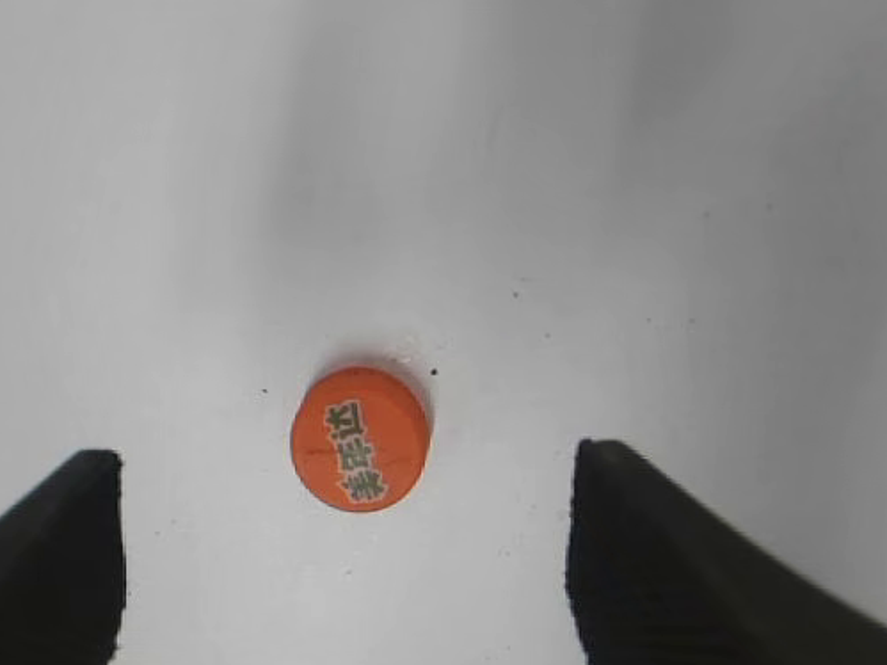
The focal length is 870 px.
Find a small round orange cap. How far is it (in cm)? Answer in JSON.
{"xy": [359, 436], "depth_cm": 17.9}
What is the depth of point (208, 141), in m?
0.180
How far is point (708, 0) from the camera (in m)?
0.161
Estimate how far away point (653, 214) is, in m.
0.171
